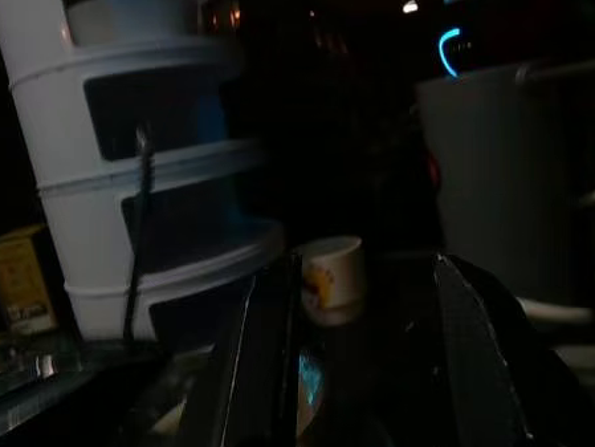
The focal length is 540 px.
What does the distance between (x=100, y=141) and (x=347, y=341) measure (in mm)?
300

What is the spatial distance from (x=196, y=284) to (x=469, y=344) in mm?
428

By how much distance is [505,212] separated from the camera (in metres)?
0.443

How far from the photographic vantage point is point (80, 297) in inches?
20.58

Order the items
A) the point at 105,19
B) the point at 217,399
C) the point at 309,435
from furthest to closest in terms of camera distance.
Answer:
1. the point at 105,19
2. the point at 309,435
3. the point at 217,399

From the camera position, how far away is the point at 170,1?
0.508 meters

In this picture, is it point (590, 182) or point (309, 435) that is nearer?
point (309, 435)

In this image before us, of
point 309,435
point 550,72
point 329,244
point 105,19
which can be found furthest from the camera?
point 329,244

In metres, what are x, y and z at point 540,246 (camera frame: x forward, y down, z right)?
(0.444, 0.019, 0.206)

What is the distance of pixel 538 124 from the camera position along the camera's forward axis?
0.425 meters

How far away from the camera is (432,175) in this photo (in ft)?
1.595

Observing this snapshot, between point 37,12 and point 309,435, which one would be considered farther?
point 37,12

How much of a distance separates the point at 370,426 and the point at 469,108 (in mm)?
261

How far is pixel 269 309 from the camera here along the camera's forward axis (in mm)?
85

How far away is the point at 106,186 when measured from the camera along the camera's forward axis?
483 millimetres

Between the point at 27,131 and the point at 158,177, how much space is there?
138mm

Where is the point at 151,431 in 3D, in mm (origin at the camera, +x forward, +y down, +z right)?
(346, 130, -91)

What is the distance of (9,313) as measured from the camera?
766mm

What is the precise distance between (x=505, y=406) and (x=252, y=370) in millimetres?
35

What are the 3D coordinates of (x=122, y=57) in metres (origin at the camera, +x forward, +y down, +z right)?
(0.457, -0.142, -0.149)

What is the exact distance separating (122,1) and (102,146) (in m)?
0.135

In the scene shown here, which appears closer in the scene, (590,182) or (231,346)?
(231,346)

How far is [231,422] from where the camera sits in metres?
0.068
